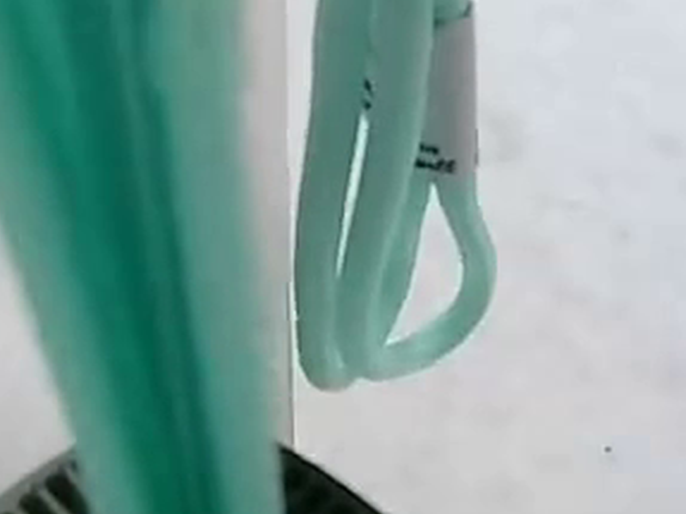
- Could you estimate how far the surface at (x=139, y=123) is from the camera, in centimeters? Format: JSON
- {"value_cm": 9.2}
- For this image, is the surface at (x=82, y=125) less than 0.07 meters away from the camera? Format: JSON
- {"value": false}
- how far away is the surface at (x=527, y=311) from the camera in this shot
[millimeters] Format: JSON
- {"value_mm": 274}
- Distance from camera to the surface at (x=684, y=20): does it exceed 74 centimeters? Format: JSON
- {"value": false}
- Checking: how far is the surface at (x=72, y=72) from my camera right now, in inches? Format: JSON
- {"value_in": 3.5}
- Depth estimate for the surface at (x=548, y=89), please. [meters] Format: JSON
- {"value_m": 0.318}
